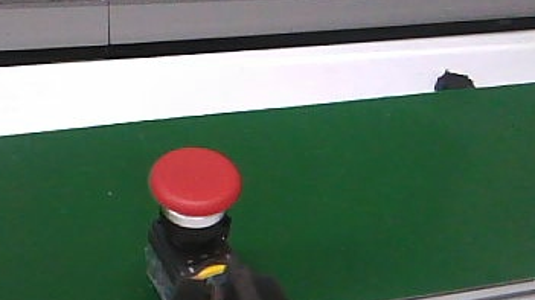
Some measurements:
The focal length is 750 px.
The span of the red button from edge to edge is 37 mm.
